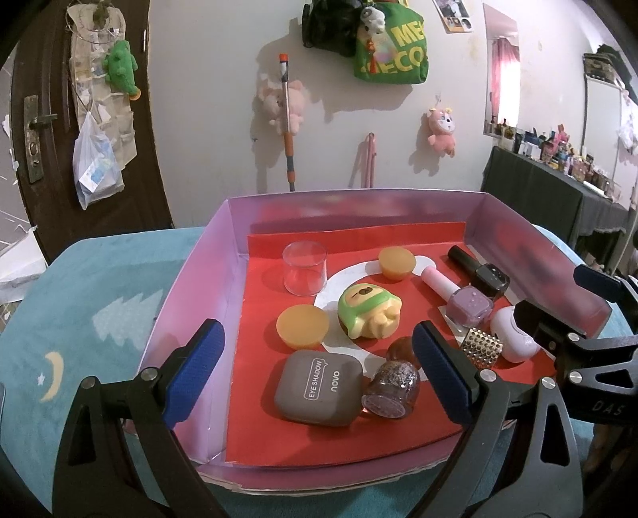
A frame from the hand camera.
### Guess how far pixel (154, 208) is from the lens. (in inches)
I'd say 40.1 inches.

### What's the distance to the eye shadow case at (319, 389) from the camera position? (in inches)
Maybe 4.8 inches.

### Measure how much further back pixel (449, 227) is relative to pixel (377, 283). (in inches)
1.4 inches, approximately.

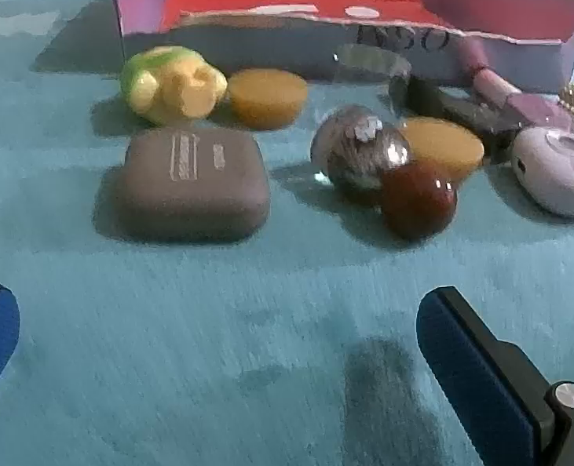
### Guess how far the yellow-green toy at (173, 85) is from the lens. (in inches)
I'd say 7.2 inches.

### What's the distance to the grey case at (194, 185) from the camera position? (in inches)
Maybe 5.7 inches.

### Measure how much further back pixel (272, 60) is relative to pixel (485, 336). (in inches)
6.2 inches, approximately.

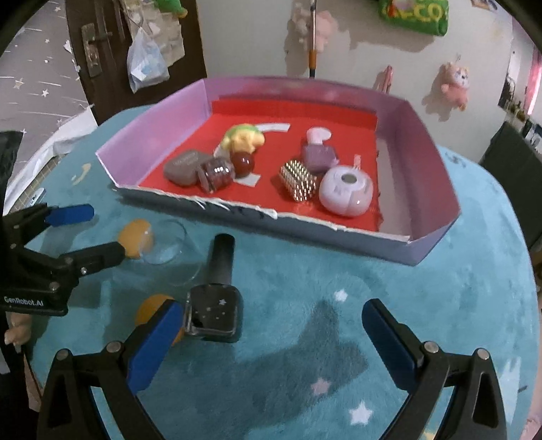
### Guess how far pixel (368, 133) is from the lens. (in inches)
I'd say 10.4 inches.

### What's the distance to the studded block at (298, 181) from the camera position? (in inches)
Maybe 7.1 inches.

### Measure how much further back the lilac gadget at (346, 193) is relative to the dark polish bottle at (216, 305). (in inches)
1.7 inches, approximately.

